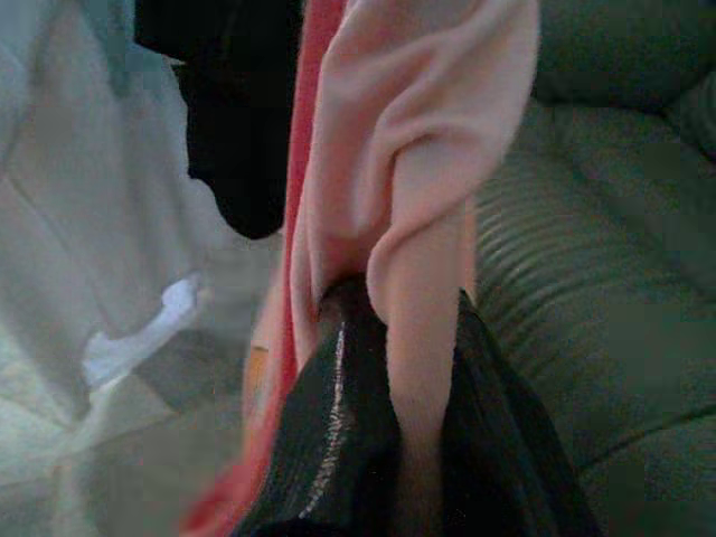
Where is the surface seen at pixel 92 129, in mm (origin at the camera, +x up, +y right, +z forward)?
(181, -359, 611)

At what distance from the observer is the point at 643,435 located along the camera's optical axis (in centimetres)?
34.2

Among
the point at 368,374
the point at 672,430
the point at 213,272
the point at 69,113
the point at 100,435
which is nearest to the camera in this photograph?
the point at 368,374

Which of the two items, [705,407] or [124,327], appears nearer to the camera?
[705,407]

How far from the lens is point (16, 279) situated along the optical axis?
0.577m

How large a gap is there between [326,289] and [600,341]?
1.220ft

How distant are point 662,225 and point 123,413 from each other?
0.842 metres

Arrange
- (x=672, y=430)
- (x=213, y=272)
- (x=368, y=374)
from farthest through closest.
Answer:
(x=213, y=272) → (x=672, y=430) → (x=368, y=374)

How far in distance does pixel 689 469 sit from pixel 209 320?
2.562ft

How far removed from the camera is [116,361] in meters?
0.807

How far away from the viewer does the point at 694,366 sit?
35.6 centimetres

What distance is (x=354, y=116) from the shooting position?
7.3cm

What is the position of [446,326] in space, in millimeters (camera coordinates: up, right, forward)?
(-8, 12, 60)

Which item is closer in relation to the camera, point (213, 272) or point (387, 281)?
point (387, 281)

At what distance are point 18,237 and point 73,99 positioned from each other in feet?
0.617

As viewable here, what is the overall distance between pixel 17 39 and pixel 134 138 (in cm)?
19.8

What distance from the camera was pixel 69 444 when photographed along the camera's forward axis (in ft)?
2.389

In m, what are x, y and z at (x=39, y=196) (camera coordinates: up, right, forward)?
(0.082, -0.396, 0.562)

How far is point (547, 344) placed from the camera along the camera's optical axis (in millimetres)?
413

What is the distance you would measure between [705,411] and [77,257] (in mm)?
736

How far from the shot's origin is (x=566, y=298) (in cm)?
41.6

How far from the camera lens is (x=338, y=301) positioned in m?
0.075

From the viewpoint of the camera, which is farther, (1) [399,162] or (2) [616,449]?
(2) [616,449]
